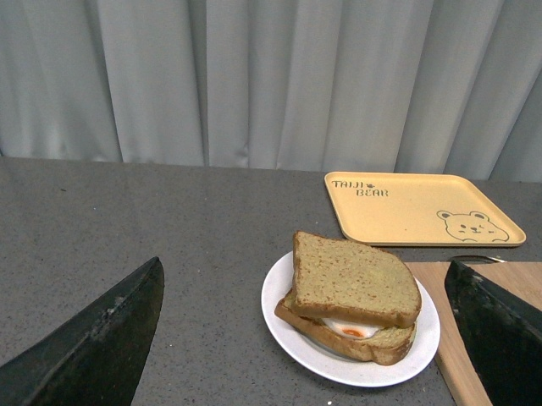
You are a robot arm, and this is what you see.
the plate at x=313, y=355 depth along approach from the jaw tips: 14.0 centimeters
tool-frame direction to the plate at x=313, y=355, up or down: Down
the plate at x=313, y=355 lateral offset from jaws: Right by 3.3 centimeters
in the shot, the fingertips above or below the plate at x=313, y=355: Above
